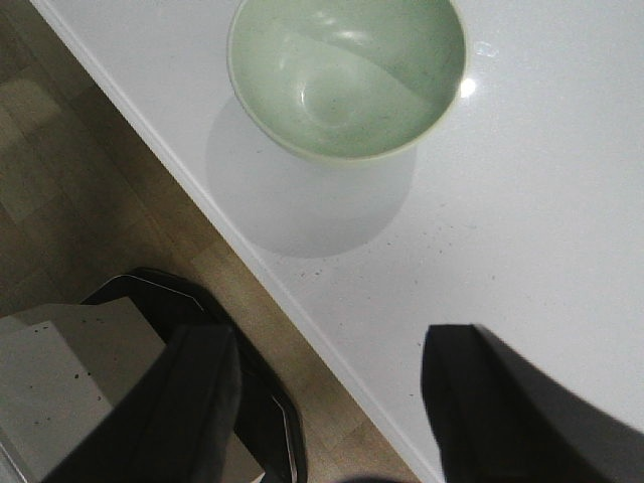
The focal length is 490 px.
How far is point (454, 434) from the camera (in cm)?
9.2
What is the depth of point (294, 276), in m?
0.31
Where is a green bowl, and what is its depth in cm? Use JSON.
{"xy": [343, 79], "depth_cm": 33.3}
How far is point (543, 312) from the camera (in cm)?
30.3
